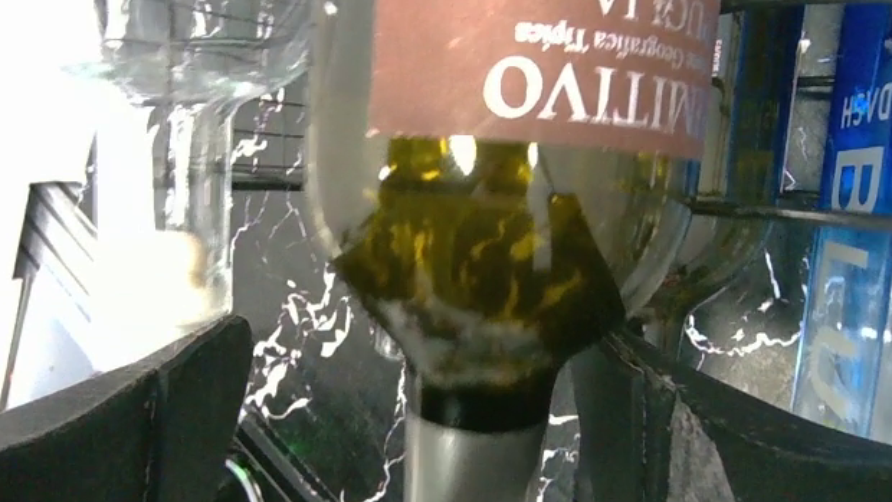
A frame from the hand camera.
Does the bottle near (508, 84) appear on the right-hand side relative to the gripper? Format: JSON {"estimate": true}
